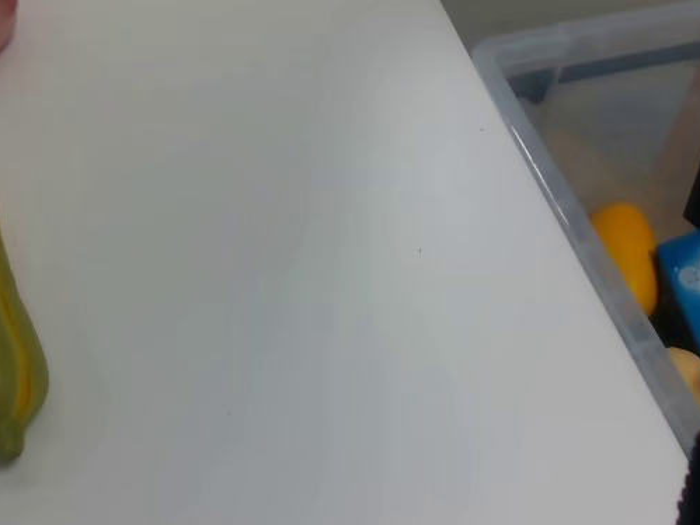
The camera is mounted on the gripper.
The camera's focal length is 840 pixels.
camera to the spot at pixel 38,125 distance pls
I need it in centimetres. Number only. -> 51.7
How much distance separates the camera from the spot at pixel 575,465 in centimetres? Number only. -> 39.3
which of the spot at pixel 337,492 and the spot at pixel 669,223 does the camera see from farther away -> spot at pixel 669,223
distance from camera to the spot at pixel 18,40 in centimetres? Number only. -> 56.6
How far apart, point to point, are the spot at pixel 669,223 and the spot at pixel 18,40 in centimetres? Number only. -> 56.1
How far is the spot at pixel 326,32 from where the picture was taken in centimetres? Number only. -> 58.2
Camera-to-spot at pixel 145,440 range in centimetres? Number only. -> 39.3
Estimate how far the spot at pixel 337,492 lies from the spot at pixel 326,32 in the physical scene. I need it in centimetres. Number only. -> 32.9
